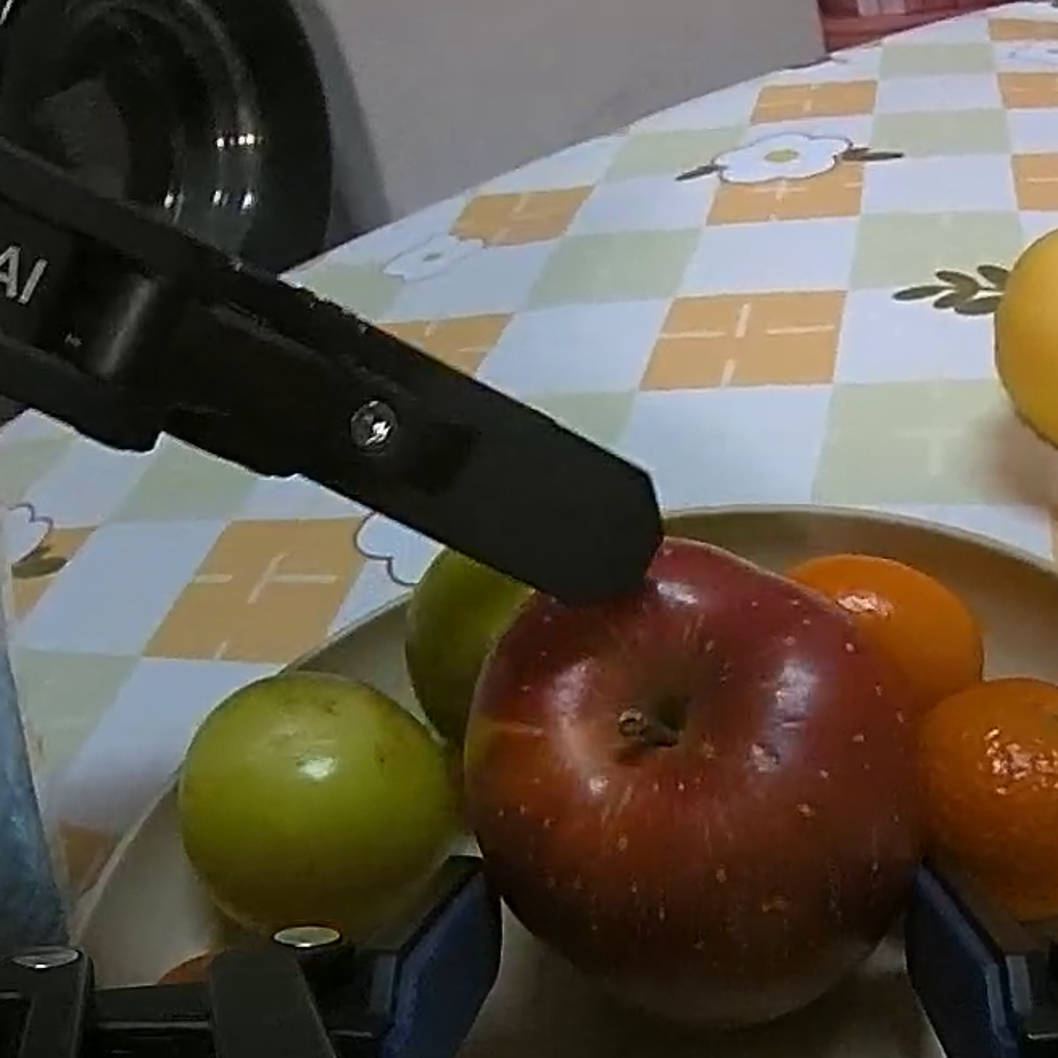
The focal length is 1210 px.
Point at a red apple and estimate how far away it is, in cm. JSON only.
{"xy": [691, 772], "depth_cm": 12.4}
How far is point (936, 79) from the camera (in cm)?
50.2
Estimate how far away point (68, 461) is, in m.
0.38
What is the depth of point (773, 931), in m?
0.12
